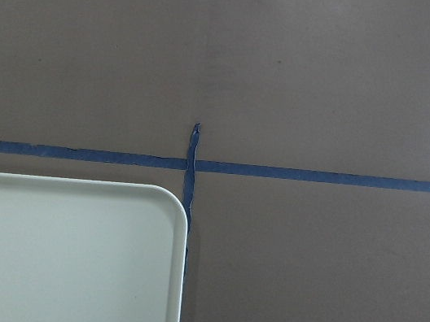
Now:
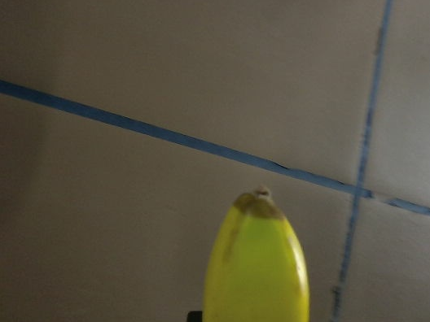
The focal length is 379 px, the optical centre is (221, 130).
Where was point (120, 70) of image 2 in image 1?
[345, 137]
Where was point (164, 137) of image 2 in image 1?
[401, 189]
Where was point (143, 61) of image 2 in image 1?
[361, 124]
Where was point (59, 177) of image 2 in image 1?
[323, 247]
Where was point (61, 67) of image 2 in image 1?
[299, 148]
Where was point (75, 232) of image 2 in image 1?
[351, 298]
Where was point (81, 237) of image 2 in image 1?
[357, 302]
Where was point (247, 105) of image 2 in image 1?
out of view
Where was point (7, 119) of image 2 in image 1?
[271, 202]
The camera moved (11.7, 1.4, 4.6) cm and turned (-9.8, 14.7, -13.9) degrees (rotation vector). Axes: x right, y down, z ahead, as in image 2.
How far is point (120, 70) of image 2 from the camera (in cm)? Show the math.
Match in image 1: (345, 137)
Lens distortion: small
Corrected for the turn = (345, 137) rotated by (9.8, -14.7, 13.9) degrees = (247, 90)
Shift in x = 247 - 120 = 127 px
Pixels from centre = 247 - 221 = 26 px
Depth = (focal length * move right - pixels from centre * move ahead) / shift = (379 * 11.7 - 26 * 4.6) / 127 = (4434.3 - 119.6) / 127 = 4314.7 / 127 = 34.0 cm
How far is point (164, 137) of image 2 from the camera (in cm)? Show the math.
Match in image 1: (401, 189)
Lens distortion: small
Corrected for the turn = (401, 189) rotated by (9.8, -14.7, 13.9) degrees = (281, 148)
Shift in x = 281 - 164 = 117 px
Pixels from centre = 281 - 221 = 60 px
Depth = (focal length * move right - pixels from centre * move ahead) / shift = (379 * 11.7 - 60 * 4.6) / 117 = (4434.3 - 276) / 117 = 4158.3 / 117 = 35.5 cm
